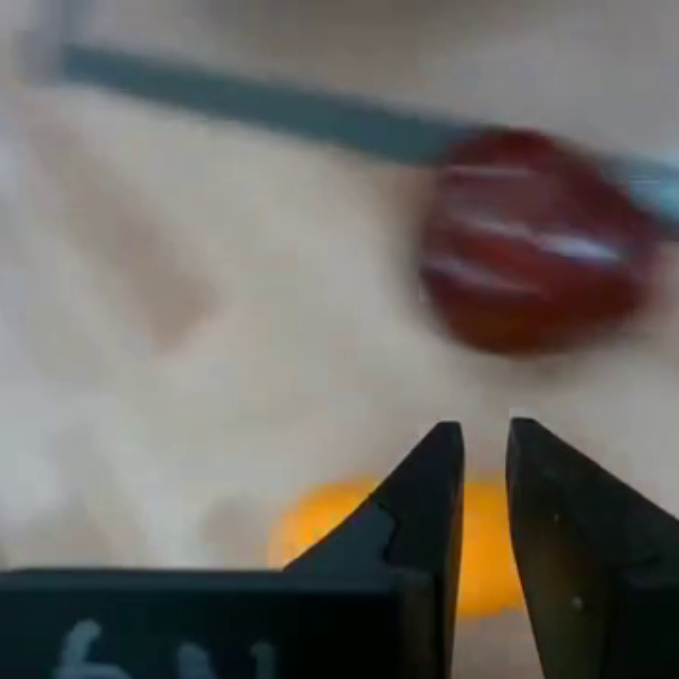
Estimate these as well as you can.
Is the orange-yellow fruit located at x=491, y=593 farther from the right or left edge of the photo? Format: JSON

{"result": "left"}

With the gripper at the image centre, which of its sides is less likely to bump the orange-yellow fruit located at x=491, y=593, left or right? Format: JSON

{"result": "left"}

